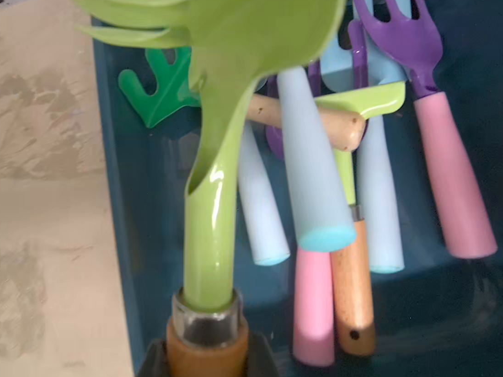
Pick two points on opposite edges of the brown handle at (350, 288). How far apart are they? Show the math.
True span ≈ 2.3 cm
Edge pixels: (333, 290), (371, 287)
Span in the image = √((371 − 333)² + (290 − 287)²) = 38 px
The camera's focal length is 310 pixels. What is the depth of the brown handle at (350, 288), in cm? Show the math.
Distance = focal length × true span / span in the image = 310 × 2.3 / 38 = 18.8 cm
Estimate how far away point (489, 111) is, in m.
0.20
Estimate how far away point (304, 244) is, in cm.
14.6
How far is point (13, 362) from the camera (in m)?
0.23
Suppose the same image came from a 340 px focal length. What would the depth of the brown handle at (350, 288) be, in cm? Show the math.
Distance = focal length × true span / span in the image = 340 × 2.3 / 38 = 20.6 cm
